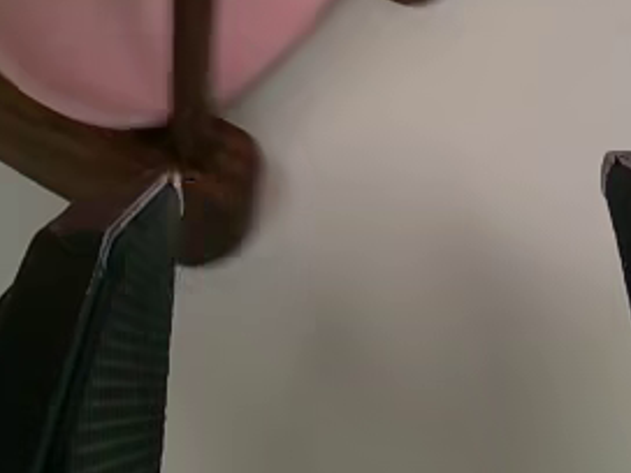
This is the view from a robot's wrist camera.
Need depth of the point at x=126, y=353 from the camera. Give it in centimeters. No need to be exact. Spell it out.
Eight centimetres.
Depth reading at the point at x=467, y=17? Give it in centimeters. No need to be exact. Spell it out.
Twenty-three centimetres.
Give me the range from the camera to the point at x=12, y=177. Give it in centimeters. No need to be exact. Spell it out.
Nineteen centimetres.
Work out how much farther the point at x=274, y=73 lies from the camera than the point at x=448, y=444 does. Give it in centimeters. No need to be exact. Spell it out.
Six centimetres.
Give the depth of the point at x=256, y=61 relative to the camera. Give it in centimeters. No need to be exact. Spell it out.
Twenty centimetres.
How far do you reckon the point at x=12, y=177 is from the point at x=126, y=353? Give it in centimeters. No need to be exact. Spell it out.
Twelve centimetres.
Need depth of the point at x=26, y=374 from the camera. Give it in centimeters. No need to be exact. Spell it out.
Seven centimetres.
